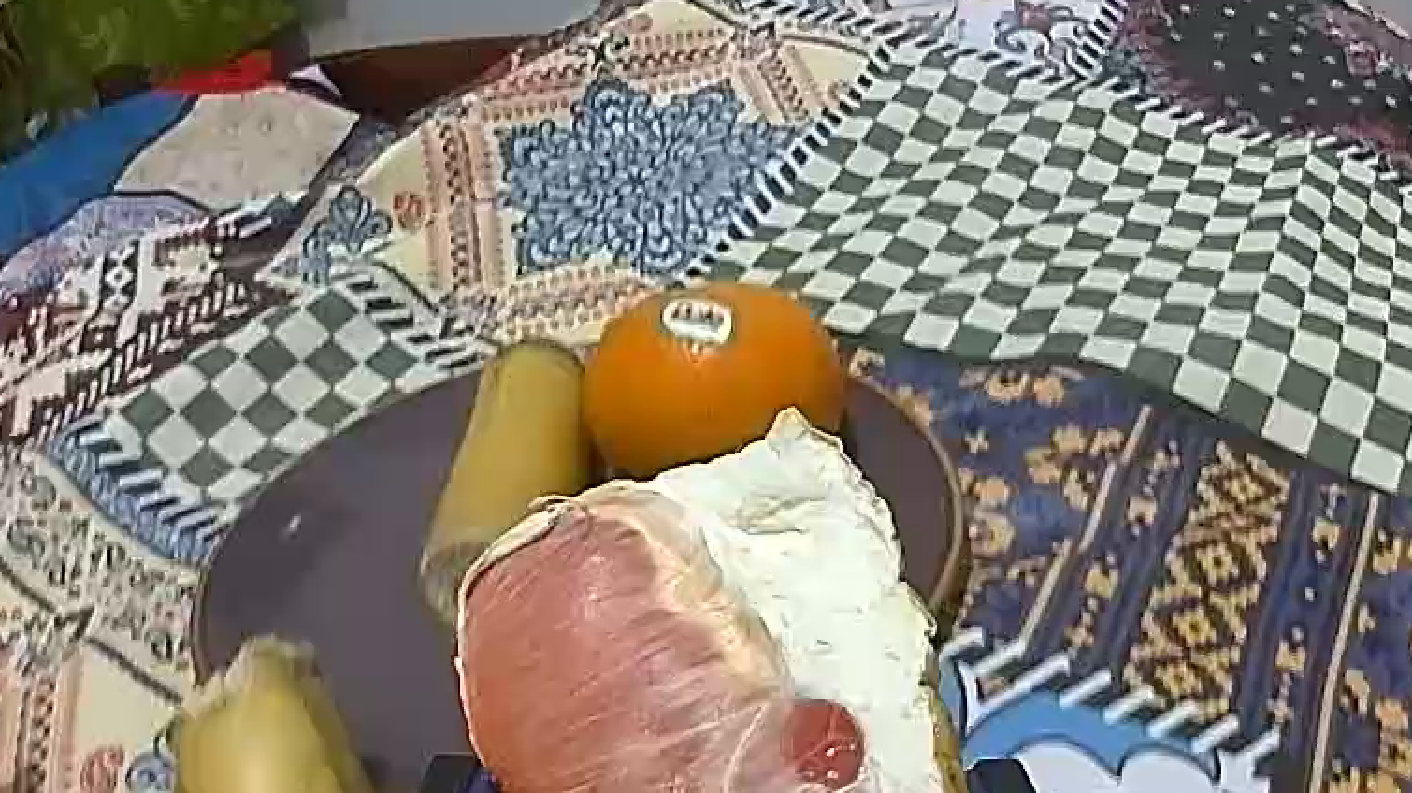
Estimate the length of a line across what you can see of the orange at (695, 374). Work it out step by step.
Real size ~ 6.4 cm
Opposite edges: (581, 401), (831, 342)
Size in the image = sqrt((831 - 581)**2 + (401 - 342)**2) = 257 px
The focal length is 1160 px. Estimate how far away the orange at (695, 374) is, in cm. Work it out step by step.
Depth = focal length * real size / size in the image = 1160 * 6.4 / 257 = 28.9 cm
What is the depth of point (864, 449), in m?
0.30
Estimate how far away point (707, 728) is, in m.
0.10
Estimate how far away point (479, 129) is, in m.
0.47
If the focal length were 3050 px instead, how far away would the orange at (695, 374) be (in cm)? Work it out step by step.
Depth = focal length * real size / size in the image = 3050 * 6.4 / 257 = 76.0 cm
